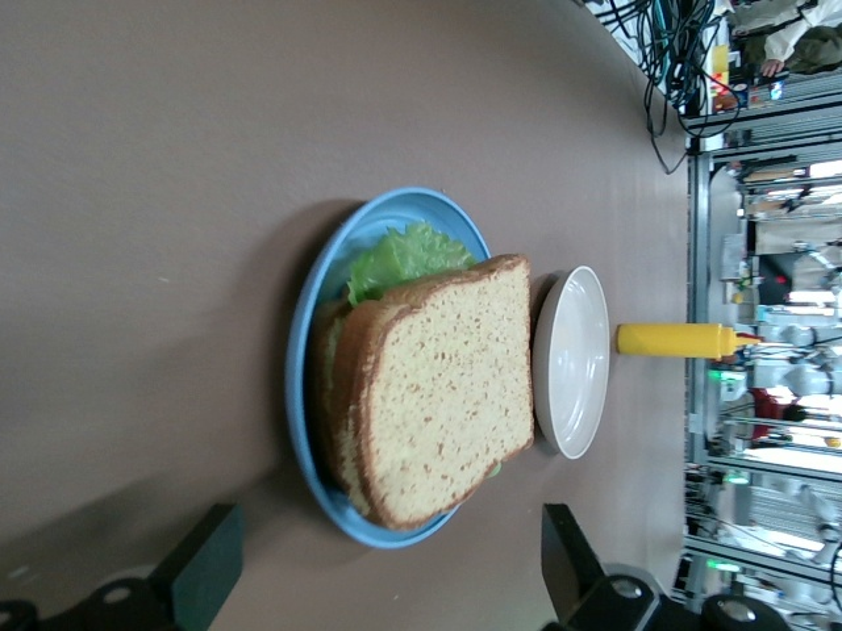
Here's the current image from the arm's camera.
The crinkled green lettuce leaf located at <419, 253> is located 14.2 cm from the end effector's fingertips.
In the pointing direction, the distance still to close between the jaws and the blue plate located at <401, 207> is 14.2 cm.
